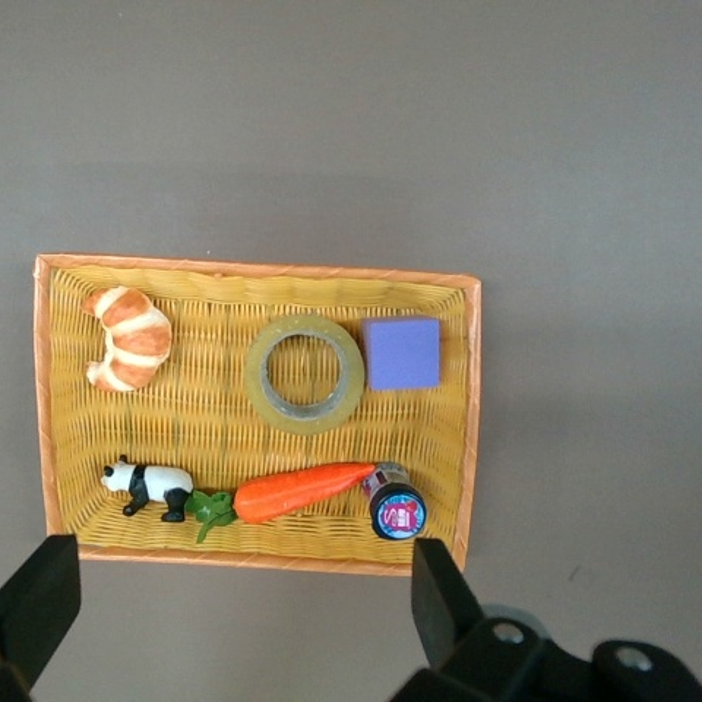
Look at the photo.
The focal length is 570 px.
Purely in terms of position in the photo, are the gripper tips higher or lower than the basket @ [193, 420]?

lower

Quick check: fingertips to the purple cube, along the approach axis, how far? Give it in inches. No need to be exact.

13 inches

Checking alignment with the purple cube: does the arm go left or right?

right

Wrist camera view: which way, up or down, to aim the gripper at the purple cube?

up

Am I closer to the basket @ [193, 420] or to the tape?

the tape

